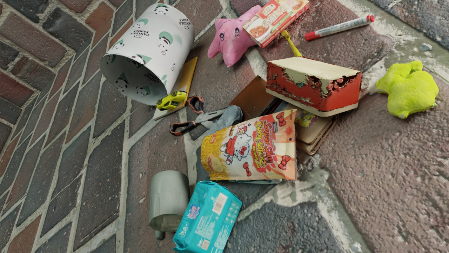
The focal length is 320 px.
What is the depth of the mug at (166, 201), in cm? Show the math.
Edge pixels: (164, 170), (161, 239)
Real size ≈ 14.9 cm
Apparent size = √((164 − 161)² + (239 − 170)²) = 69 px
Distance from the camera = focal length × real size / apparent size = 320 × 14.9 / 69 = 69.1 cm
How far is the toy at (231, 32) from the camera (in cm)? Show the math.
Edge pixels: (207, 56), (261, 7)
Real size ≈ 19.5 cm
Apparent size = √((261 − 207)² + (56 − 7)²) = 73 px
Distance from the camera = focal length × real size / apparent size = 320 × 19.5 / 73 = 85.5 cm
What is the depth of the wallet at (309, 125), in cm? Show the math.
Edge pixels: (274, 111), (334, 126)
Real size ≈ 11.3 cm
Apparent size = √((334 − 274)² + (126 − 111)²) = 62 px
Distance from the camera = focal length × real size / apparent size = 320 × 11.3 / 62 = 58.3 cm
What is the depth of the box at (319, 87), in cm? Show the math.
Edge pixels: (266, 76), (358, 98)
Real size ≈ 16.7 cm
Apparent size = √((358 − 266)² + (98 − 76)²) = 95 px
Distance from the camera = focal length × real size / apparent size = 320 × 16.7 / 95 = 56.3 cm
